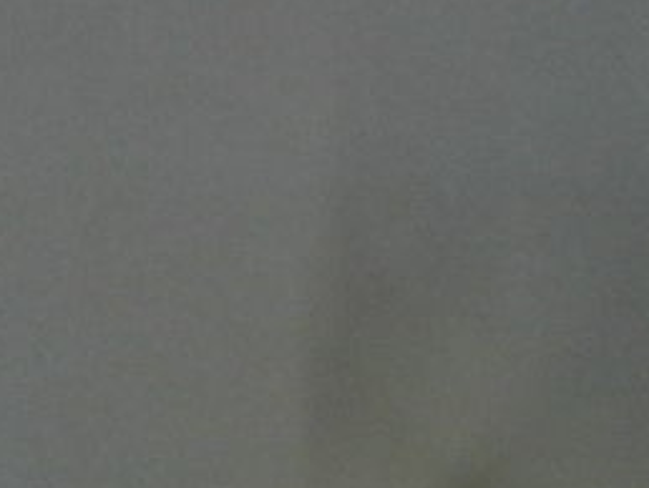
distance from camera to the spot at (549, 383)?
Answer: 23.0 cm
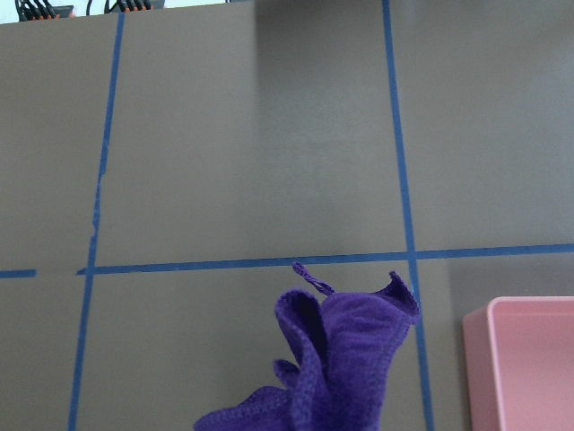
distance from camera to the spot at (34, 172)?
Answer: 57.0 cm
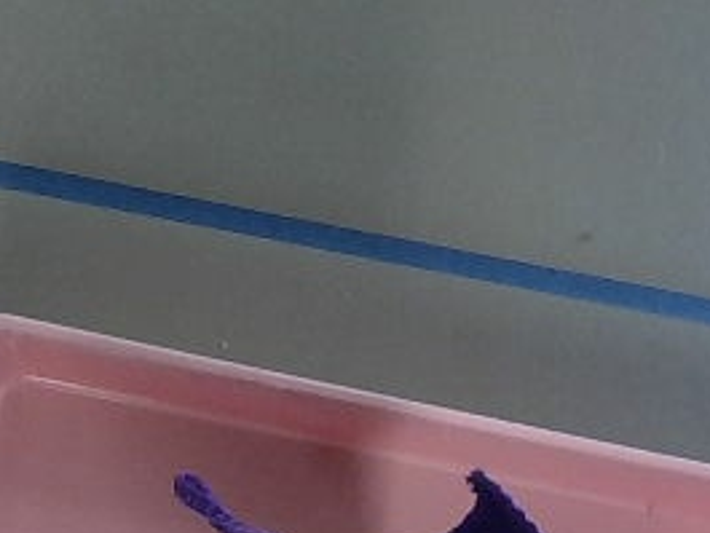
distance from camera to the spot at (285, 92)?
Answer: 47.3 cm
